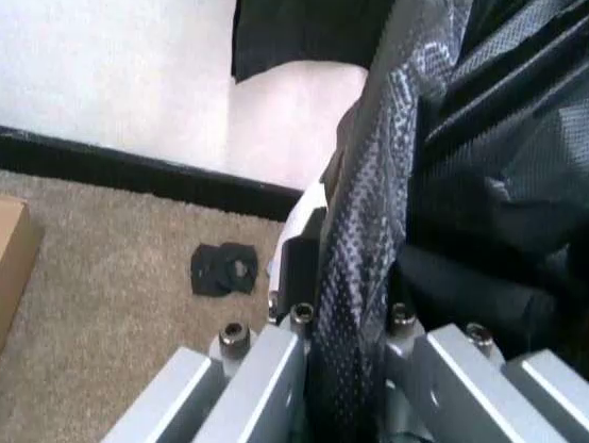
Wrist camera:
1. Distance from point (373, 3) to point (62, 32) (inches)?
12.2
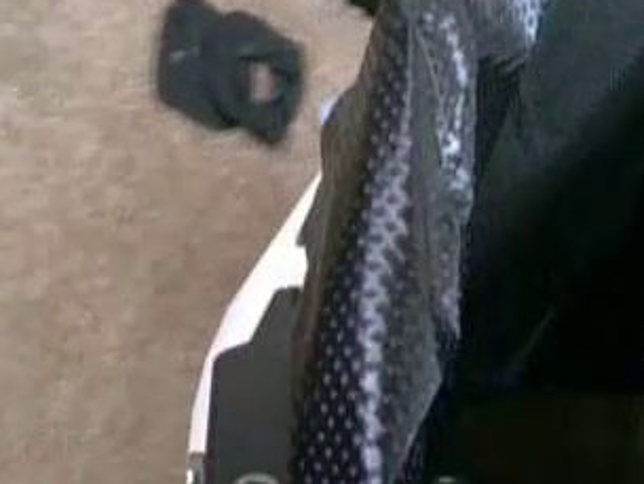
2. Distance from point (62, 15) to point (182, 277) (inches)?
5.0
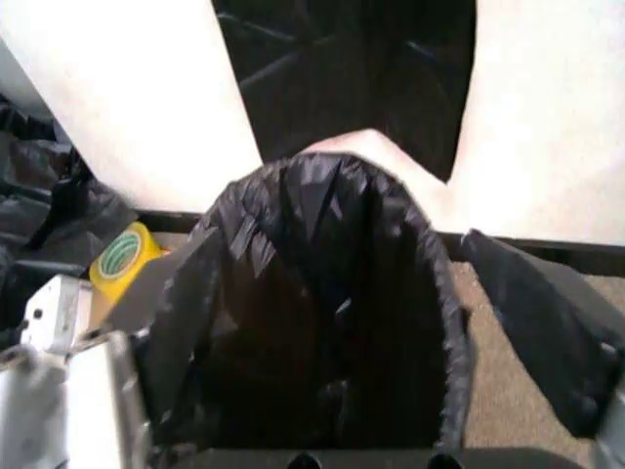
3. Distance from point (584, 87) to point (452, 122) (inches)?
6.3
